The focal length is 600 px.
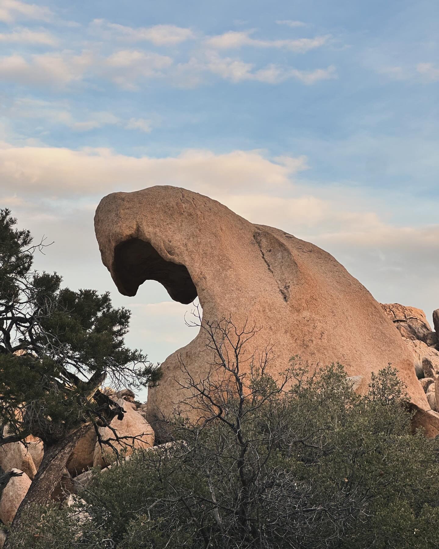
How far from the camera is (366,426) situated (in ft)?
30.4

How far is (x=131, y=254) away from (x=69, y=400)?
7.39 m

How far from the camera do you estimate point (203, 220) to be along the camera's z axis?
16297mm

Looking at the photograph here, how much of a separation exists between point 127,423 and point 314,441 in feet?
22.9

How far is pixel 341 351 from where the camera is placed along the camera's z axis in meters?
15.5

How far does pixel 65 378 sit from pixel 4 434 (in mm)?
6052

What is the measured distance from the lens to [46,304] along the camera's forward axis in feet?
42.3

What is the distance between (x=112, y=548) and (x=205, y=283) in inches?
345

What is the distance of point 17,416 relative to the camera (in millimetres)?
12664

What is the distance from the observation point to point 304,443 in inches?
337

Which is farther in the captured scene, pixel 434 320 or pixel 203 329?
pixel 434 320

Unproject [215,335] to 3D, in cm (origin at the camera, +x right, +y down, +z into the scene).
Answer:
(-11, 150, 1490)

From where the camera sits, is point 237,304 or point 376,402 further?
point 237,304

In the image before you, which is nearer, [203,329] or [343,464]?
[343,464]

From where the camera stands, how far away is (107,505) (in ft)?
26.8

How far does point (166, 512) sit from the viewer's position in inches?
295

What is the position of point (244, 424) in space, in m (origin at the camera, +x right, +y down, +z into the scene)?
(0.37, 2.24, 8.96)

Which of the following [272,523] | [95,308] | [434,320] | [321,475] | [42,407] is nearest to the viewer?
[272,523]

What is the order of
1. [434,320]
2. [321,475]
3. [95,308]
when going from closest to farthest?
[321,475], [95,308], [434,320]

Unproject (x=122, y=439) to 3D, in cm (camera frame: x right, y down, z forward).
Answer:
(-226, 382, 1394)

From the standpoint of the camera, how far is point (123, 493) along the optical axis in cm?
837

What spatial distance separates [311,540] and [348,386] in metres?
4.80

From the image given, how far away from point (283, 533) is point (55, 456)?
20.7 feet
